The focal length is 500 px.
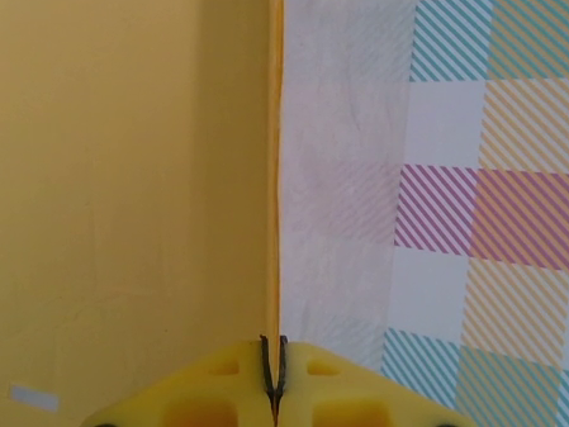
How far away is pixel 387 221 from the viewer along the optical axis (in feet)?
1.69

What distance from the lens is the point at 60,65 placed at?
7.20 inches

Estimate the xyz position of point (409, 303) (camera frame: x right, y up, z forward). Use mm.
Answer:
(131, -93, 531)

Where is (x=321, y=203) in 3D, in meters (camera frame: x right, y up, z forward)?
(0.028, 0.008, 0.387)

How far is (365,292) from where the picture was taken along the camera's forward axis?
0.49 m

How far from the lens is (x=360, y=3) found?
408 mm

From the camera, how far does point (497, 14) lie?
0.48 metres

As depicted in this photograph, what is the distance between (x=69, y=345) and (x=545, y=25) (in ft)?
1.58

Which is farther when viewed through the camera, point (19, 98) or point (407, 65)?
point (407, 65)

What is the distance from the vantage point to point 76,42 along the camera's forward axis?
18.4 cm

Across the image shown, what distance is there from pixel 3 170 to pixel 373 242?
1.197ft

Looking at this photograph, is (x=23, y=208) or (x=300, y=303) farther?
(x=300, y=303)

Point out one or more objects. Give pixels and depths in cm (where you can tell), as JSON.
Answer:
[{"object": "paper box", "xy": [110, 133]}, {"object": "plaid wall", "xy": [540, 133], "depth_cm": 46.6}]

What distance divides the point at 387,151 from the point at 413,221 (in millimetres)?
84

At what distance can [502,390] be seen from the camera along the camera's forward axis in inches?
19.21

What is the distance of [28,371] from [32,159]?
0.08 m

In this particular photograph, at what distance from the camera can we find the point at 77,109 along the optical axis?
7.41 inches

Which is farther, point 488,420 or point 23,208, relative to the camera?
point 488,420
